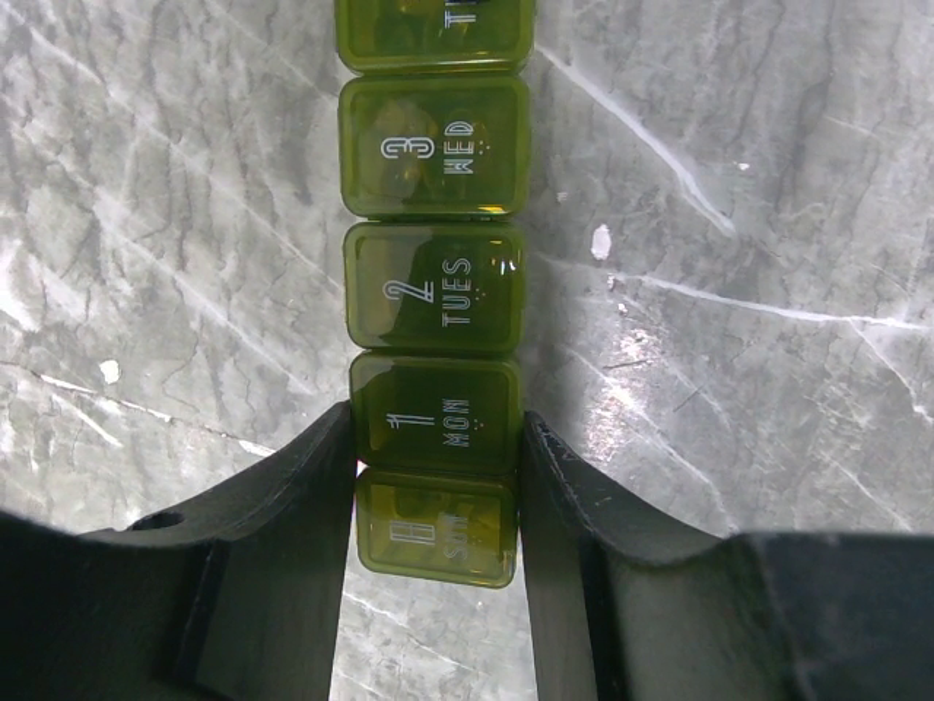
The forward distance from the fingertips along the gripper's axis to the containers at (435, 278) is 1.0 cm.
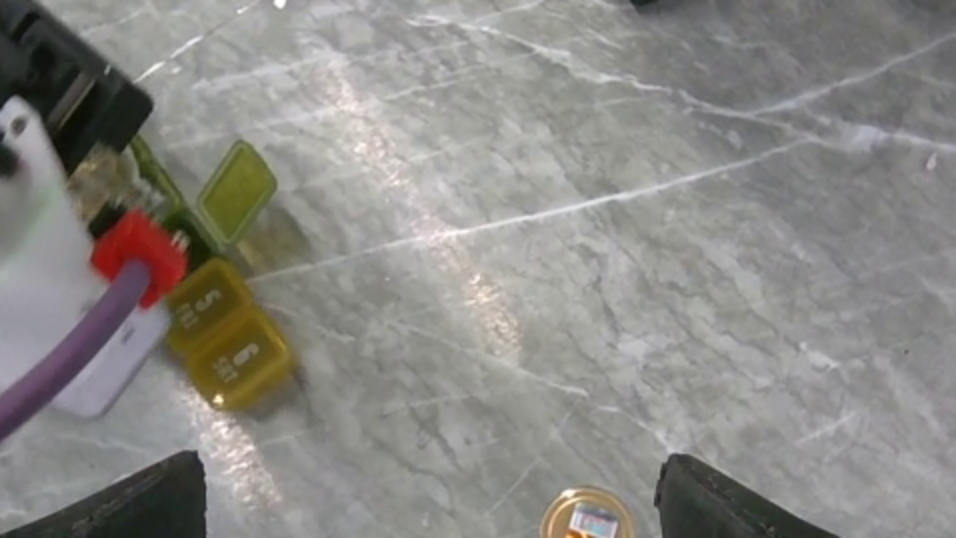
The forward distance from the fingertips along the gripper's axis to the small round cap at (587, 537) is 7.2 cm.
